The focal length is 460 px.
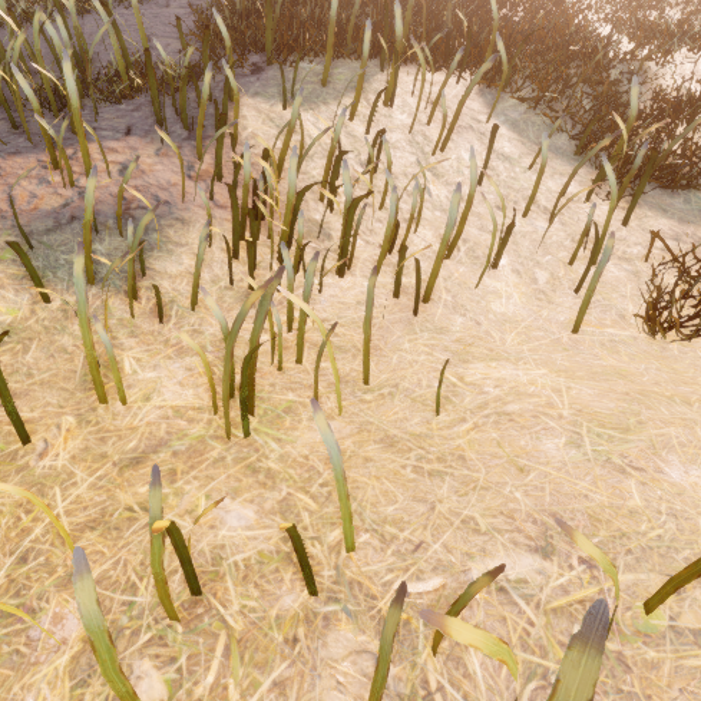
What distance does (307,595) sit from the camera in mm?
1914

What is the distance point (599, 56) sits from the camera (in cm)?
645

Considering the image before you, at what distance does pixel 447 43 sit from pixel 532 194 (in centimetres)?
278

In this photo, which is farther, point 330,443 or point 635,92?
point 635,92

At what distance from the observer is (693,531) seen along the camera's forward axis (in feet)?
6.80

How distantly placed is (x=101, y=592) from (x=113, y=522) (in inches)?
15.7

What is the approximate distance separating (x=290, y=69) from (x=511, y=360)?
5.42 meters

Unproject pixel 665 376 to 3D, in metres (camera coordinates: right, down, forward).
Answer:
(2.40, 0.22, 3.65)

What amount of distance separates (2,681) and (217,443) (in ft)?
4.98

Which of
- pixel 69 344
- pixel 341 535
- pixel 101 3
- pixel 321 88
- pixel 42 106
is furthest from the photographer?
pixel 321 88

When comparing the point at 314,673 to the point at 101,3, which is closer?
the point at 314,673

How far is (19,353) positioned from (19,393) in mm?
441

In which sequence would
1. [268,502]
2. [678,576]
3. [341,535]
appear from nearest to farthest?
[678,576] → [341,535] → [268,502]

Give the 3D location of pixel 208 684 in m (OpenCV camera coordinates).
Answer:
(-0.55, 1.29, 1.62)

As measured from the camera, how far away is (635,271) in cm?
521

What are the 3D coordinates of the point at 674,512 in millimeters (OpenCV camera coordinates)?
(1501, 764, 2158)

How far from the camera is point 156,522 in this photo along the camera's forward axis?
55.0 inches

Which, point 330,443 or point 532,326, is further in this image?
point 532,326

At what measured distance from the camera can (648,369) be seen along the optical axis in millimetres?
3769

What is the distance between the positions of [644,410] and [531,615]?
165 centimetres

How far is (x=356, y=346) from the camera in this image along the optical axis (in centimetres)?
397

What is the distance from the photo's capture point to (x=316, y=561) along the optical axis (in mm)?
2064

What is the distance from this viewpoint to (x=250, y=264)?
413 cm
